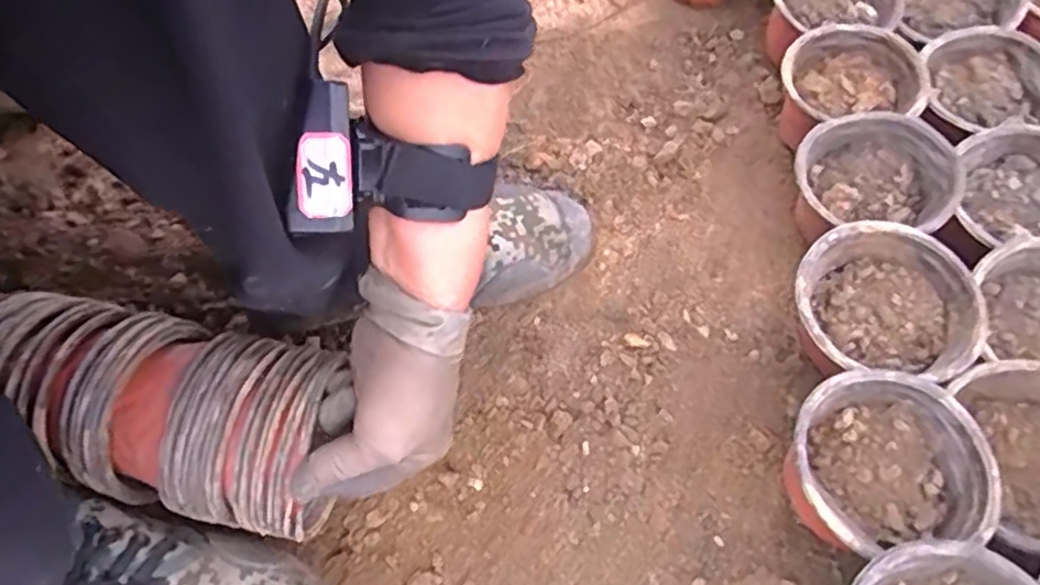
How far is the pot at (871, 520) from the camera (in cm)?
37.3
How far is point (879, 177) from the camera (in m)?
0.426
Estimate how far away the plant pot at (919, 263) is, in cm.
41.4
